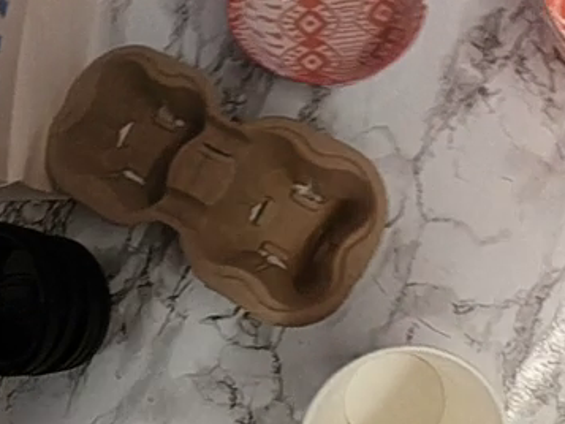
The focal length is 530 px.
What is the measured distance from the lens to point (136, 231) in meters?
0.346

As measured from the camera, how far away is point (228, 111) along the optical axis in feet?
1.141

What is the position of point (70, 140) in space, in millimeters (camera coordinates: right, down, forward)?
(-137, -46, 324)

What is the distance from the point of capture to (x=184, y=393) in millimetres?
326

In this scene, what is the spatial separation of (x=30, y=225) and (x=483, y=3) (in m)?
0.358

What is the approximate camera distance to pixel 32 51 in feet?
0.989

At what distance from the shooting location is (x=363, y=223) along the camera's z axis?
0.284m

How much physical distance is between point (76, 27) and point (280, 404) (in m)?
0.298

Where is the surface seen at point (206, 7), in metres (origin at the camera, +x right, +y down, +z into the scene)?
(-0.055, -0.147, 0.363)

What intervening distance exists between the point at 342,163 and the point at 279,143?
40 mm

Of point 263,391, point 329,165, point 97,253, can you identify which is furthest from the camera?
point 97,253

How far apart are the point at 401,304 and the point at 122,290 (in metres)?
0.180

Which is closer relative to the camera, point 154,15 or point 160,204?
point 160,204

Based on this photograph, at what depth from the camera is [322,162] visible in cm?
29.3

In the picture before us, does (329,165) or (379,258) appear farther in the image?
(379,258)

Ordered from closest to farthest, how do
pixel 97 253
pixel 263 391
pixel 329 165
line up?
pixel 329 165 → pixel 263 391 → pixel 97 253

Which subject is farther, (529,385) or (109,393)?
(109,393)

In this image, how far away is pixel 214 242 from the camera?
31.1 cm

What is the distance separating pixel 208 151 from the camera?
301mm

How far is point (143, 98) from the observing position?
0.353m

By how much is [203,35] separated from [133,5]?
0.219ft

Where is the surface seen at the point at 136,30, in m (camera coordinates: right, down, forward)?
(-0.108, -0.133, 0.370)

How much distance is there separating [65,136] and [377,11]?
217mm
